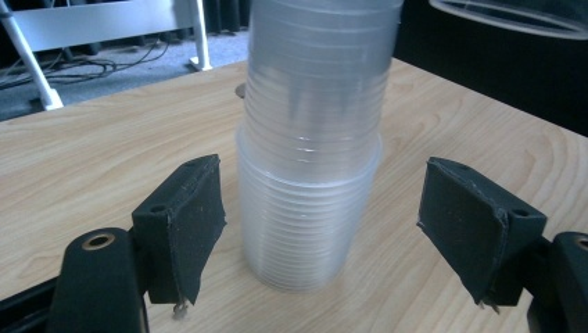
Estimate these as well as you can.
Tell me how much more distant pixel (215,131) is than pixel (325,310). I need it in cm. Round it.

~13 cm

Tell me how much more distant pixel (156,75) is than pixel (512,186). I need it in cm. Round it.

~138 cm

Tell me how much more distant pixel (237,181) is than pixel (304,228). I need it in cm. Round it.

~11 cm

